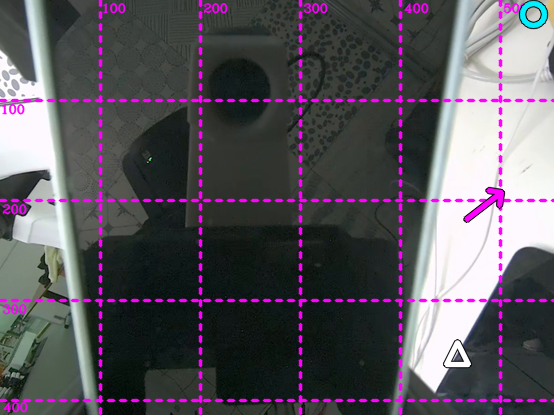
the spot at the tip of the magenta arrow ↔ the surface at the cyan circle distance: 23cm.
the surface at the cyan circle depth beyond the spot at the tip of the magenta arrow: 6cm.
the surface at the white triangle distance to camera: 30cm.
